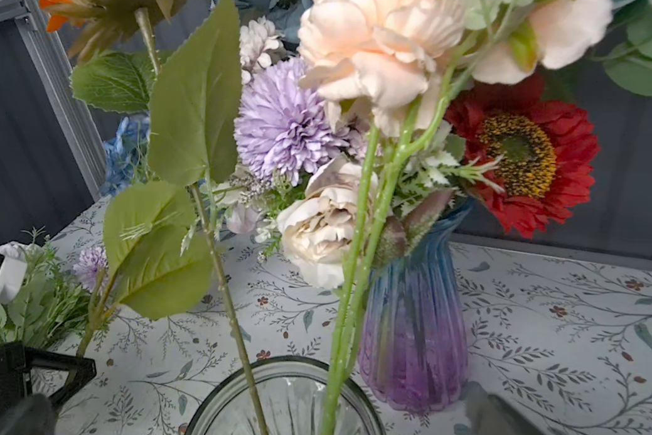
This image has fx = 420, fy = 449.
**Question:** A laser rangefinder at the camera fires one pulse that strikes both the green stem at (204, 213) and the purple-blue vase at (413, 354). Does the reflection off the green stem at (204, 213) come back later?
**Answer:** No

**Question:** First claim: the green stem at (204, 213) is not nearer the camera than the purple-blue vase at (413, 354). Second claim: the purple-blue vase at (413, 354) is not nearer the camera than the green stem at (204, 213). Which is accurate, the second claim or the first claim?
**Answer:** The second claim

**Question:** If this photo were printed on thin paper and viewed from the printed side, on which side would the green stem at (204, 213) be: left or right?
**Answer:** Left

